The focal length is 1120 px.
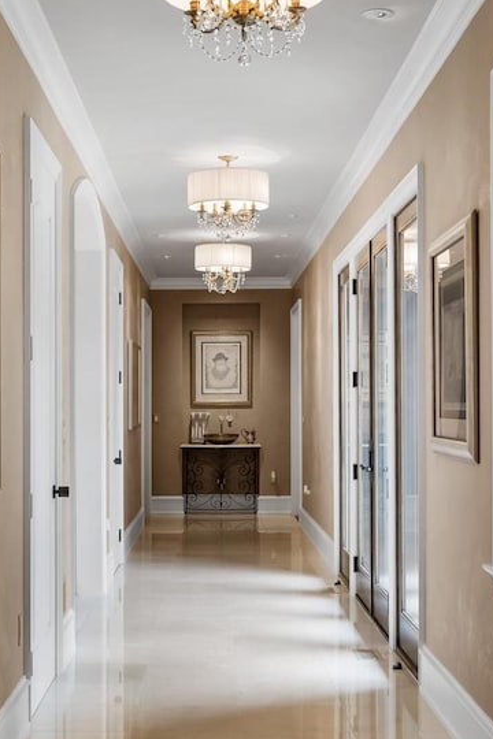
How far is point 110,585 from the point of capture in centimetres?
756

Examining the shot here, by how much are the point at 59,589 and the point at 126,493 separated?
4376 mm

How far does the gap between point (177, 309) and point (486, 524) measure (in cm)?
968

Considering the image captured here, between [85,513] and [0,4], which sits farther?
[85,513]

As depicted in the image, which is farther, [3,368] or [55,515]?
[55,515]

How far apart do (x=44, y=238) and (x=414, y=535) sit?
2186mm

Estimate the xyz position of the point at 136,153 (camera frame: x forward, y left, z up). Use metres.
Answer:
(6.75, 0.66, 1.30)

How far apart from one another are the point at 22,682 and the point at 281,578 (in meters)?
4.10

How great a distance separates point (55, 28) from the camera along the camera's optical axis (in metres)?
4.48

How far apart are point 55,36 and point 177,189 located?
3.34 meters

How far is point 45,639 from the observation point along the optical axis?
4748 mm

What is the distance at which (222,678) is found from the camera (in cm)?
509

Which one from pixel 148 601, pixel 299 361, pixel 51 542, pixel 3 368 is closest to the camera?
pixel 3 368

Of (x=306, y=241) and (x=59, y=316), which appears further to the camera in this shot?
(x=306, y=241)

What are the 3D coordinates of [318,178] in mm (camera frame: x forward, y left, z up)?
(7580, -479, 1280)

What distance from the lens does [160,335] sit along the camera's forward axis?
1331cm

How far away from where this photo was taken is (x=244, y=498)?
43.9 feet

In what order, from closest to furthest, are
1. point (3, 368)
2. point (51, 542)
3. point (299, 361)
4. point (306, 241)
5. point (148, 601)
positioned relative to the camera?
point (3, 368)
point (51, 542)
point (148, 601)
point (306, 241)
point (299, 361)

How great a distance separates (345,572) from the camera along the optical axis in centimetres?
809

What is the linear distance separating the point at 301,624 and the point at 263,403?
7.12 metres

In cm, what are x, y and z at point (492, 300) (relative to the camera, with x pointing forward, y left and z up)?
(375, -81, 23)

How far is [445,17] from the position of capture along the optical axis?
431cm

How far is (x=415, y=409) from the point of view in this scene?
5.27 meters
